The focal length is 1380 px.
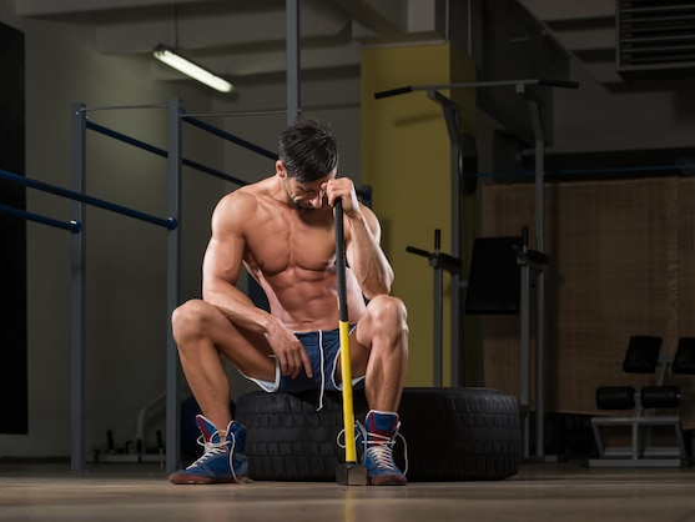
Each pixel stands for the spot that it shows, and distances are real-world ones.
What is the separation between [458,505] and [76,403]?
3.37m

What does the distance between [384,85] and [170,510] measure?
6720 millimetres

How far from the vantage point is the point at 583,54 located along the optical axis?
10.2 metres

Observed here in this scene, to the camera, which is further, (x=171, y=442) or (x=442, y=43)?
(x=442, y=43)

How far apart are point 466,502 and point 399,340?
3.36 feet

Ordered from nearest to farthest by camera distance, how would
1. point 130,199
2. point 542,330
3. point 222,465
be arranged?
1. point 222,465
2. point 542,330
3. point 130,199

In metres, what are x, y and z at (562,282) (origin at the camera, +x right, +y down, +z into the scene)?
(1.27, 0.13, 8.16)

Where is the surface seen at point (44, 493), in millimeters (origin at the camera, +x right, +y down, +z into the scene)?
(-645, 495, 2927)

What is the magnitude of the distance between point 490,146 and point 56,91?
3.47 metres

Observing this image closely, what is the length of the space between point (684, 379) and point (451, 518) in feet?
20.1

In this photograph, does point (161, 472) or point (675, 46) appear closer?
point (161, 472)

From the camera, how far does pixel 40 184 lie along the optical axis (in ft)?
15.1

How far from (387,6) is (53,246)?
2.44 m

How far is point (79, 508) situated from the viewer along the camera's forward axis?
222 cm

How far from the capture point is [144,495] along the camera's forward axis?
9.22ft

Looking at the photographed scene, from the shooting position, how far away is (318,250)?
365cm

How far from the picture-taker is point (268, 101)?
10367 millimetres

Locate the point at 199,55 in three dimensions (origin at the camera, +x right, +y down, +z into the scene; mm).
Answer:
(-1058, -1462, 9804)

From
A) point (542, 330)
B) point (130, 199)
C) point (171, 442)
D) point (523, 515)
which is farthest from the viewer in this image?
point (130, 199)

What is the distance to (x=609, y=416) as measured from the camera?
25.9ft

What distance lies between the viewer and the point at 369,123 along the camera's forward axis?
8.77 m

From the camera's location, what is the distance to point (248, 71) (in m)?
9.85
